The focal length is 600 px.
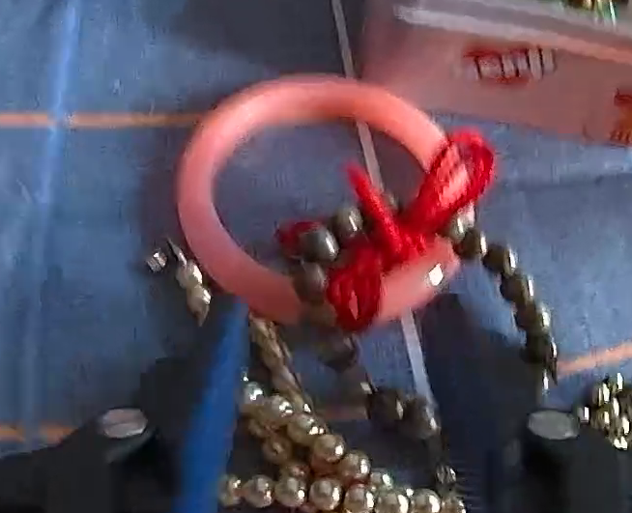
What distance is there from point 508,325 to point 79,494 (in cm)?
11.1

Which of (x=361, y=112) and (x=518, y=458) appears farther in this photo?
(x=361, y=112)

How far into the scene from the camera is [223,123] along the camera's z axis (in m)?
0.161

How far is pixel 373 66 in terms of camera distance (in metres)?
0.169

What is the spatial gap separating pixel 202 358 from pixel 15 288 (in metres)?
0.069

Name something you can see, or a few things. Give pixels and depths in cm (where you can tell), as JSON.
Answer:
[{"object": "dark bead bracelet", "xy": [505, 319]}, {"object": "pink tin box", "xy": [617, 92], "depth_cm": 15.6}, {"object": "red cord", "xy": [393, 233]}]

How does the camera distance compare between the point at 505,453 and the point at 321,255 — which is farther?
the point at 321,255

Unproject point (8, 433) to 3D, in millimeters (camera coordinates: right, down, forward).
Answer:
(-70, 43, 119)

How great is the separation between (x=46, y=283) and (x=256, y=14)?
111mm

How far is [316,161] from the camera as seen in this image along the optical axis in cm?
16.5

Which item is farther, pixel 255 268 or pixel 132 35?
pixel 132 35

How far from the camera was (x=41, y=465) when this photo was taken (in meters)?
0.075

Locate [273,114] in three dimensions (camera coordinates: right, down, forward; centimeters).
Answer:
(-1.2, -4.1, 16.7)

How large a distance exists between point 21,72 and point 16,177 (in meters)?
0.038

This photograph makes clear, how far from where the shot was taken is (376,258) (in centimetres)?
12.9

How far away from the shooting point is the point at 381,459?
127 mm

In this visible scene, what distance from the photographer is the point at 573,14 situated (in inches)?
5.41

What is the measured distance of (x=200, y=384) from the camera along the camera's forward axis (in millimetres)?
89
